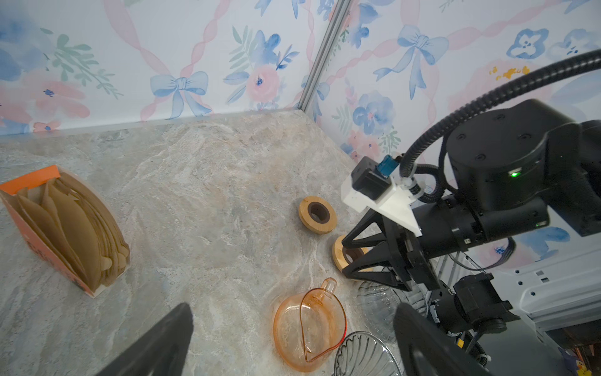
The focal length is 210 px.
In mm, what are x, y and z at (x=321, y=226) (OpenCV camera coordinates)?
(61, 74, 489)

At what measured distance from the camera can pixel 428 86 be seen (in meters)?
0.63

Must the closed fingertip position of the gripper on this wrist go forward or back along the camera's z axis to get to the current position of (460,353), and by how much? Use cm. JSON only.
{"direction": "back", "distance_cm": 3.0}

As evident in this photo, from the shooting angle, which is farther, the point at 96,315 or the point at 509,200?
the point at 96,315

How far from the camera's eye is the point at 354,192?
21.5 centimetres

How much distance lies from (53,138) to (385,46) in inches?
34.29

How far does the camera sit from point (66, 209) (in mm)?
251

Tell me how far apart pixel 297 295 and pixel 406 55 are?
70.8 cm

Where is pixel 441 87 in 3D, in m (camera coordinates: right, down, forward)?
(0.422, -0.284, 0.608)

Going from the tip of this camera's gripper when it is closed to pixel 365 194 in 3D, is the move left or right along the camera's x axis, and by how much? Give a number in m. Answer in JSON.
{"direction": "right", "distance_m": 0.072}

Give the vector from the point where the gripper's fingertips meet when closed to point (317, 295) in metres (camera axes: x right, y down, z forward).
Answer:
(0.043, 0.132, 0.308)

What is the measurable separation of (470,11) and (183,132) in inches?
30.67

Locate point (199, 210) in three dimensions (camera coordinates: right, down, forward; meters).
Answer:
(-0.194, 0.033, 0.428)

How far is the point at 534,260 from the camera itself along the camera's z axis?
58.1 cm

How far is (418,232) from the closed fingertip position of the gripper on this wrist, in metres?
0.19

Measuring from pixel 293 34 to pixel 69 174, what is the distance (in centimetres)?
67.6

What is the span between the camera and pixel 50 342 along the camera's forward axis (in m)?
0.25

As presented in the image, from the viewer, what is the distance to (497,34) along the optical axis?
0.51m

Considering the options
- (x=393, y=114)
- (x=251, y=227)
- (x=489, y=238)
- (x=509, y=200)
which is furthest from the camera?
(x=393, y=114)

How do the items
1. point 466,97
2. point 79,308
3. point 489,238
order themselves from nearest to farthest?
point 489,238
point 79,308
point 466,97

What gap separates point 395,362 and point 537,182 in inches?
10.94

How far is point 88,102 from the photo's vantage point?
441 millimetres

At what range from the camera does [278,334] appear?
34.3 centimetres

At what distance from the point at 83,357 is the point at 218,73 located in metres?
0.61

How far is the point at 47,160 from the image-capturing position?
37.5 cm

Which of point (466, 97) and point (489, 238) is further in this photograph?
point (466, 97)
